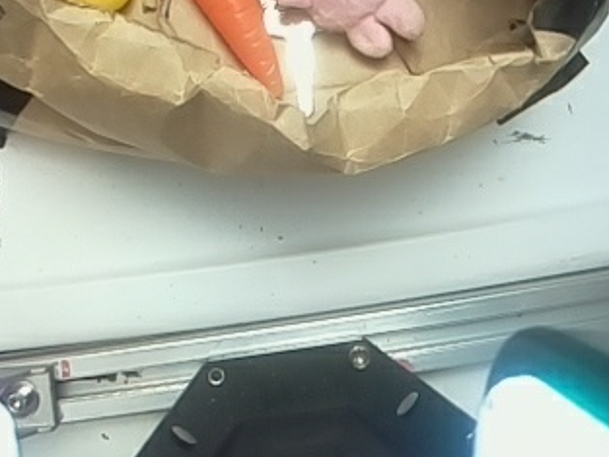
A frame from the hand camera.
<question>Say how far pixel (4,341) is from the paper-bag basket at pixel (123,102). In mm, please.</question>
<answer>158 millimeters</answer>
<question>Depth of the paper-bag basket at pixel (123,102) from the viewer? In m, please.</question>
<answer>0.171 meters</answer>
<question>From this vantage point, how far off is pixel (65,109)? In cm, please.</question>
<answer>17.8 centimeters</answer>
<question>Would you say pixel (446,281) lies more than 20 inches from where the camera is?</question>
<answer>nope</answer>
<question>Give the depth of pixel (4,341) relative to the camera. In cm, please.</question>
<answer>27.5 centimeters</answer>
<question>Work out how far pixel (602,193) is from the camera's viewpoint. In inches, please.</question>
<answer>11.8 inches</answer>
